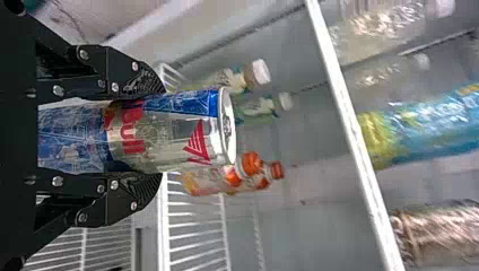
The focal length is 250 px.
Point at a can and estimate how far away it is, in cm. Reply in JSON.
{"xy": [168, 132], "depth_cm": 14.2}
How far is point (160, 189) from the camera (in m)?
0.376
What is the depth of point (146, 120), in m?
0.146
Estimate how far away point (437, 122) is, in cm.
27.5
